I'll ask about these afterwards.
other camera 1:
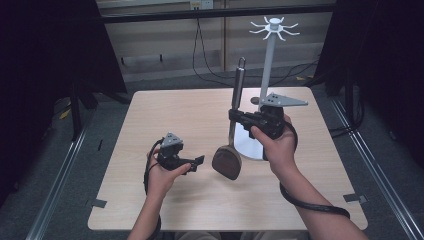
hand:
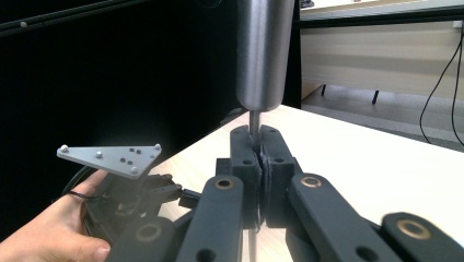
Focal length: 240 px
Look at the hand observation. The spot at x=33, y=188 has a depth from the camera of 101.1 centimeters.
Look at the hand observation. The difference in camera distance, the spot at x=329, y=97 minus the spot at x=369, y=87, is 46.5 centimeters.
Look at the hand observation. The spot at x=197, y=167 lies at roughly 51.4 centimeters from the camera.
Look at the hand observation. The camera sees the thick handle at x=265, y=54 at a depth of 7.6 centimeters.
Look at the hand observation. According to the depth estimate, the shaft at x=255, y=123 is 9.2 centimeters from the camera.
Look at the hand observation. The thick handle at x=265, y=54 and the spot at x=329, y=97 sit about 199.6 centimeters from each other.
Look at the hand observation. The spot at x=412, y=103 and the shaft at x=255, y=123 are 190.7 centimeters apart.
